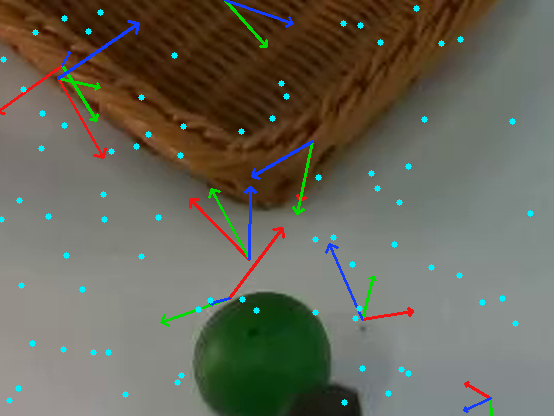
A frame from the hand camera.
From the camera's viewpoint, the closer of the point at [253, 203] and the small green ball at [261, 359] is the small green ball at [261, 359].
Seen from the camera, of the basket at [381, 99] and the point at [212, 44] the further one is the point at [212, 44].
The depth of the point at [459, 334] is 44 centimetres.
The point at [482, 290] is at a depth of 45 centimetres.
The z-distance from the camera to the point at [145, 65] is 50 centimetres.
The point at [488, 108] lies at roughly 49 centimetres from the camera.
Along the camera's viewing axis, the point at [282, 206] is 47 centimetres out.
